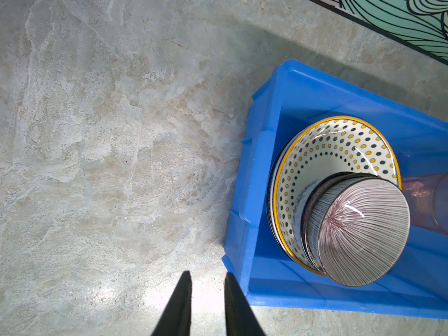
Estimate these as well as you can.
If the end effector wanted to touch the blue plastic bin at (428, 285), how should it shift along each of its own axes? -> Right: 359mm, then down: 202mm, then forward: 131mm
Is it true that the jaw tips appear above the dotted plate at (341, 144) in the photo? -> No
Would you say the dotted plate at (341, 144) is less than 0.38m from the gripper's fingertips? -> Yes
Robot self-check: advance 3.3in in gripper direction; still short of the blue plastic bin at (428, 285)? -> Yes
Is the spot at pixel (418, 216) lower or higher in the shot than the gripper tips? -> Higher
